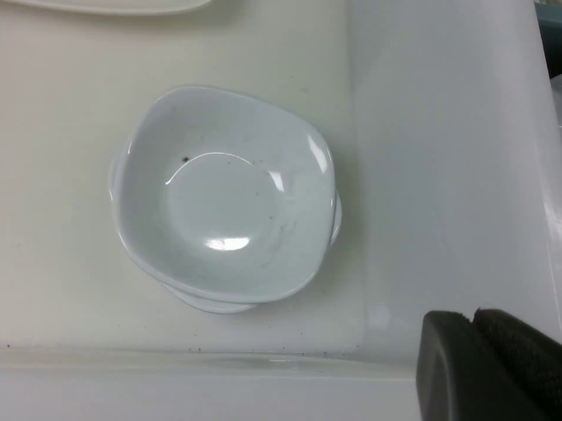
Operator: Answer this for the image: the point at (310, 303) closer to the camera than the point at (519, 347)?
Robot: no
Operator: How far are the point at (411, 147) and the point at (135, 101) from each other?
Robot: 7.0 inches
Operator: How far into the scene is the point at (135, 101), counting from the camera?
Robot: 13.5 inches
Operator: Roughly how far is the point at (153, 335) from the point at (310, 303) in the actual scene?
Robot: 3.9 inches
